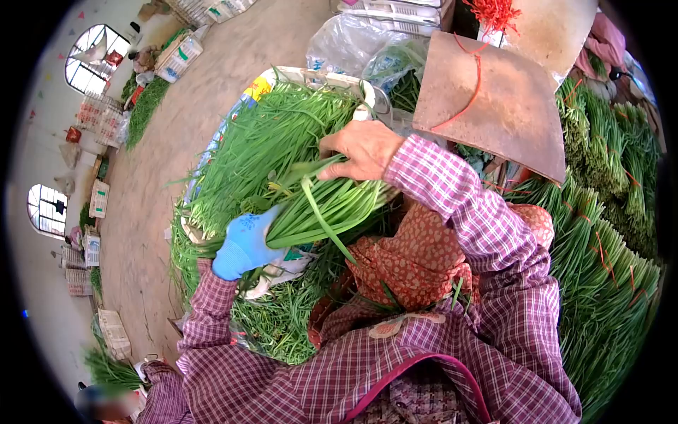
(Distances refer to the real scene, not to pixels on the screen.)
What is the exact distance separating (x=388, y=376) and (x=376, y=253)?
312mm

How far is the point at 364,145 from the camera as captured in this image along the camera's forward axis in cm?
23.4

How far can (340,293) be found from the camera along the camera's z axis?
510mm

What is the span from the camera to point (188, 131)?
128.6 cm

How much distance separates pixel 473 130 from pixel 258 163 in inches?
22.44

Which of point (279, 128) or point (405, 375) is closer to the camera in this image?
point (405, 375)

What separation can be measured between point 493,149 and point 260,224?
1.579ft

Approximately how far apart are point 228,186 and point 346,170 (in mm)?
516

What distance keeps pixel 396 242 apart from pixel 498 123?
1.221 feet

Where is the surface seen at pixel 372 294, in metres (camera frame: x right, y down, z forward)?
(0.064, 0.177, 0.409)

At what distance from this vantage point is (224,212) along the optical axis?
60.6 cm

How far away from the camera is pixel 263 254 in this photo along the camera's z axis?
0.993 feet

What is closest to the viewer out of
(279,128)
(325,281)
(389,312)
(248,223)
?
(248,223)

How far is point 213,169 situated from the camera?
657mm

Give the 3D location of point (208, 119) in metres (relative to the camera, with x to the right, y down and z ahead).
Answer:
(-0.919, -0.609, 1.206)

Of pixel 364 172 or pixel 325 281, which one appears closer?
pixel 364 172

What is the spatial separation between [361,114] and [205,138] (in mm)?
1210

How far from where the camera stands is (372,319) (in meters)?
0.384

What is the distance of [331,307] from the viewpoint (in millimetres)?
504

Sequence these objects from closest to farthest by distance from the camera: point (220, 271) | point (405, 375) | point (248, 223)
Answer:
point (405, 375), point (220, 271), point (248, 223)

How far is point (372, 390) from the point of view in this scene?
14.3 cm

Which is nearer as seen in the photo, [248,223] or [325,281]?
[248,223]

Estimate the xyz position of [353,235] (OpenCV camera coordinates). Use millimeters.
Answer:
(42, 95, 724)
